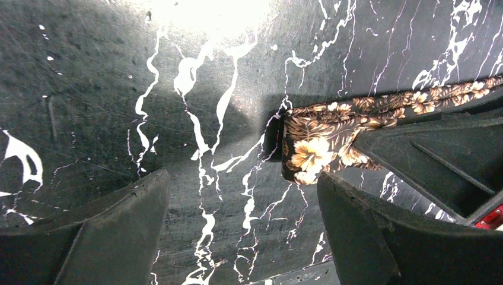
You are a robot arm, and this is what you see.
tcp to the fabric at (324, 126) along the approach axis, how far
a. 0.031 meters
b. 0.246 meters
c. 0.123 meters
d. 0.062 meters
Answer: a
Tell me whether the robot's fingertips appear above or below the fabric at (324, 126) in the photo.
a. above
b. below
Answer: b
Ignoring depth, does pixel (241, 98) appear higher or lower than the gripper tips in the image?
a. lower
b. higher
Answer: b
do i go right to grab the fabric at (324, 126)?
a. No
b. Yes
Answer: b
